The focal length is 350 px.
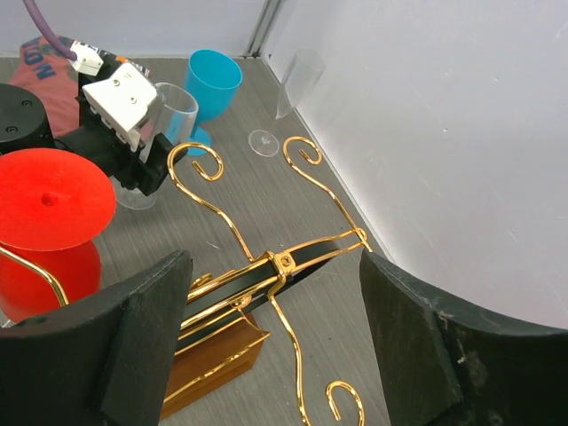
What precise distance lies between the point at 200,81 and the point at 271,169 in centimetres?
24.2

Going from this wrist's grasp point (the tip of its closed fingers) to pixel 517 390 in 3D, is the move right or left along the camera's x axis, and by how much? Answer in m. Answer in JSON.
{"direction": "right", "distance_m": 0.041}

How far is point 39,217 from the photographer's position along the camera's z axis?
8.13 inches

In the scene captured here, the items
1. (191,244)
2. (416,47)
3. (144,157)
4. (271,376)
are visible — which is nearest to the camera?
(144,157)

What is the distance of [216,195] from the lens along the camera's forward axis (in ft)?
1.99

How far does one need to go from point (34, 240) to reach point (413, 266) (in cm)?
64.2

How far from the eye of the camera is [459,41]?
0.53 meters

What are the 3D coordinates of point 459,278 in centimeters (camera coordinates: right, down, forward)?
(32.2, 11.0, 62.0)

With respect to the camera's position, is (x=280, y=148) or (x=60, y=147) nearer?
(x=60, y=147)

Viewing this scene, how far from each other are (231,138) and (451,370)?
2.158 feet

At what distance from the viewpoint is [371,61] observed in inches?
25.68

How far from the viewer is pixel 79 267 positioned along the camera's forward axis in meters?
0.28

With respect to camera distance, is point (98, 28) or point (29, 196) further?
point (98, 28)

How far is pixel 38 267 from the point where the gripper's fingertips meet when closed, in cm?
14.0

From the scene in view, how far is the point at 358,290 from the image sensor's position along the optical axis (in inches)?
24.84

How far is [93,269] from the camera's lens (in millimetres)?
299

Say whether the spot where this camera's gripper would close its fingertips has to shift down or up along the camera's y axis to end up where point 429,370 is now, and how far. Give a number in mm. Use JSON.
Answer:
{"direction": "down", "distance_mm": 18}

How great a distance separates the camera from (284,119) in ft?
2.57

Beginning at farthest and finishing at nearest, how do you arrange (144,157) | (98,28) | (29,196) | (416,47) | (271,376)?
(98,28), (416,47), (271,376), (144,157), (29,196)

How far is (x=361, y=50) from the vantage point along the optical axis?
66.4 centimetres

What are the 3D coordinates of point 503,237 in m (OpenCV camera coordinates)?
(0.354, 0.032, 0.545)

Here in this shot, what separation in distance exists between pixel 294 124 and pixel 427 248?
1.273 ft

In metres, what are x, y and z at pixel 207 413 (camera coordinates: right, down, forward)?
(-0.091, 0.248, 0.438)

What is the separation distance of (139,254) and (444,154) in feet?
1.69

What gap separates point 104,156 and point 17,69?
390 mm

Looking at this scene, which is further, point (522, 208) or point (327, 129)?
point (327, 129)

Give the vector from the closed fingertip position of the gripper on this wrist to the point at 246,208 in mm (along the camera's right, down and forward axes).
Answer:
(-56, -34, 471)
